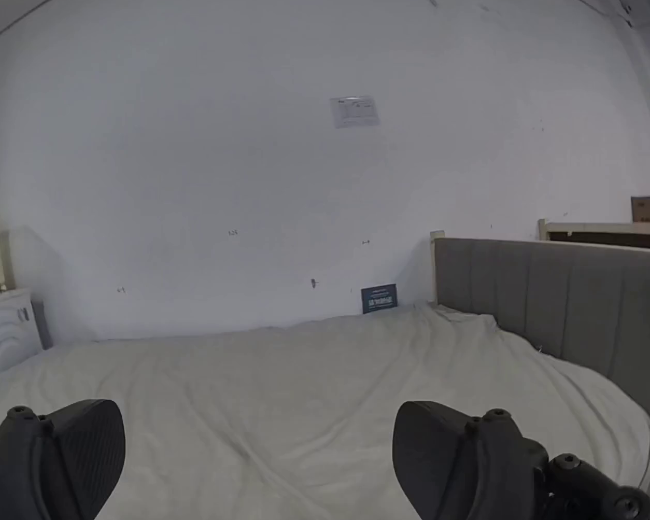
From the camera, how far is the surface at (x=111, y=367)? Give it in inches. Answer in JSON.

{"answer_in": 32.6}

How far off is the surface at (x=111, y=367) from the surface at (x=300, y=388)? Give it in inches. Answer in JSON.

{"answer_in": 28.2}

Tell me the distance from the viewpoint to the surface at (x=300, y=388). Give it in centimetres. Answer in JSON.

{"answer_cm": 72.3}

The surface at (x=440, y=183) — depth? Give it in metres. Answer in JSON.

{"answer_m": 1.412}

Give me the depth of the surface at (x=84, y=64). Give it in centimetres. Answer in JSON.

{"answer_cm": 108.9}

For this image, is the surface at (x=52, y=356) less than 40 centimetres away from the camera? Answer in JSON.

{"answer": false}

